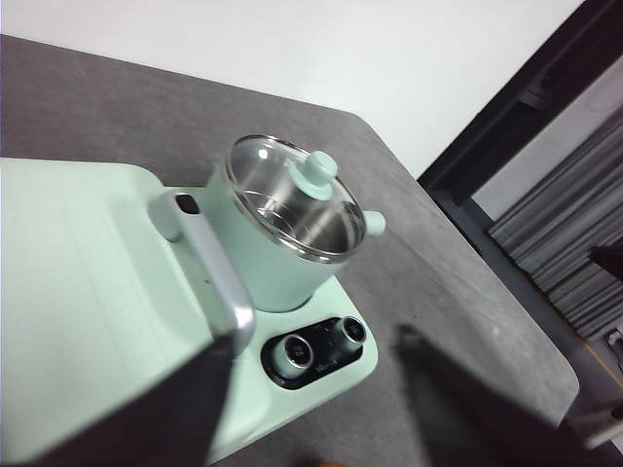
Does the mint-green appliance seen at (79, 292) lie on the left-hand or right-hand side of the gripper? From what I can see, left.
Teleop check — nudging the hand 6 cm forward, would it still be short of the mint-green appliance seen at (79, 292)? Yes or no? yes
